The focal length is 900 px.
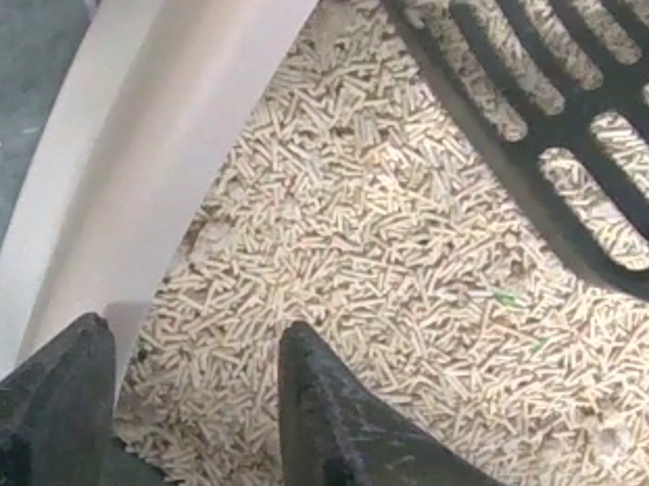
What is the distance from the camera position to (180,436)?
0.794 ft

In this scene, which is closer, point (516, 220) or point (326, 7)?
point (326, 7)

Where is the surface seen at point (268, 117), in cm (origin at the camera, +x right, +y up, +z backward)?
(-1.4, 3.1, -22.0)

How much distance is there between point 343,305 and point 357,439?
15.3 centimetres

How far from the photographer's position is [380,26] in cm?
21.8

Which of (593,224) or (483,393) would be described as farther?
(483,393)

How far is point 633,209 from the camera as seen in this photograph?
8.41 inches

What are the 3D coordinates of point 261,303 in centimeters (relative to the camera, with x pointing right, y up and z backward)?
(-1.7, -1.6, -24.0)

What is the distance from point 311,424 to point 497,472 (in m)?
0.182

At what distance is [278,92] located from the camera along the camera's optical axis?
0.218 m

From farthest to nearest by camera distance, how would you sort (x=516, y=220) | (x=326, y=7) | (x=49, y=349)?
(x=516, y=220) → (x=326, y=7) → (x=49, y=349)

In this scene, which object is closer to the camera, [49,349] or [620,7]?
[49,349]

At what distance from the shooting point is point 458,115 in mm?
219

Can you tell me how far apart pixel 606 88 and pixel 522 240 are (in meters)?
0.048

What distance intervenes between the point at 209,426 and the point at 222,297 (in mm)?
35

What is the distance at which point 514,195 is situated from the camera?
0.212 meters

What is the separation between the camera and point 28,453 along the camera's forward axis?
3.43 inches

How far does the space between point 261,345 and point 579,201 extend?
0.088m

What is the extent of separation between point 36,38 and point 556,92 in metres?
0.130

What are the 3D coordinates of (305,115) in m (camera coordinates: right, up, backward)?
(-0.005, 0.032, -0.223)

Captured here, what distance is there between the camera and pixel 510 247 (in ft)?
0.824

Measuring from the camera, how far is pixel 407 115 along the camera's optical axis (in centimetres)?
23.1

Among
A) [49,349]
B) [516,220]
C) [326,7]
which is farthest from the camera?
[516,220]
